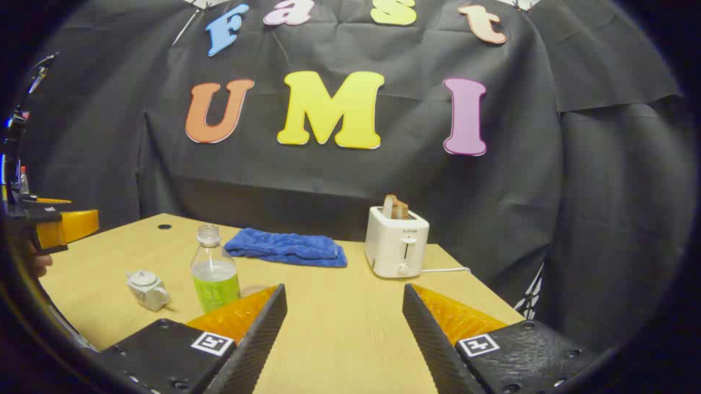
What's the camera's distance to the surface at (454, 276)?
55 centimetres.
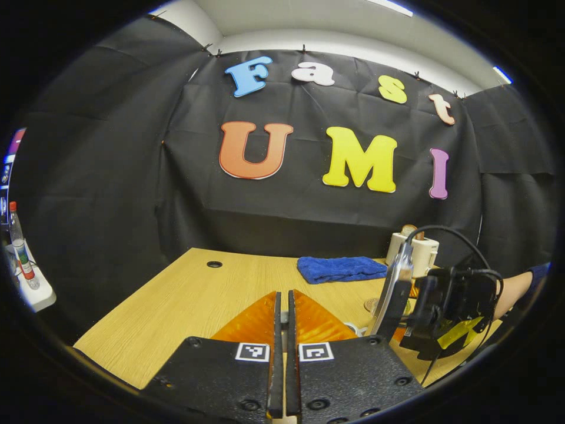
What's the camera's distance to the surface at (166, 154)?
69 centimetres.
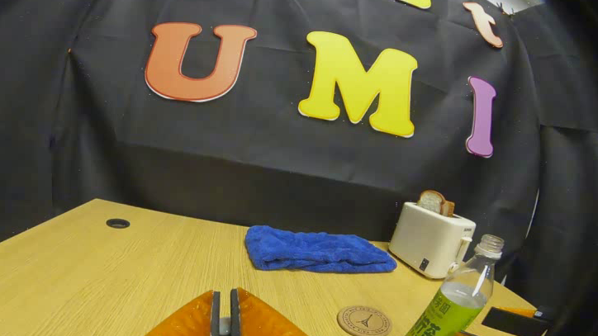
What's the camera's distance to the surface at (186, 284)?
32 centimetres.
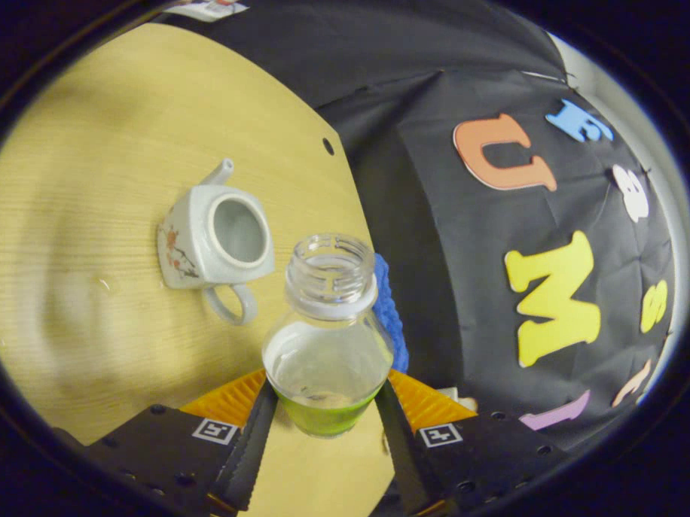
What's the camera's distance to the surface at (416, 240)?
68 centimetres.
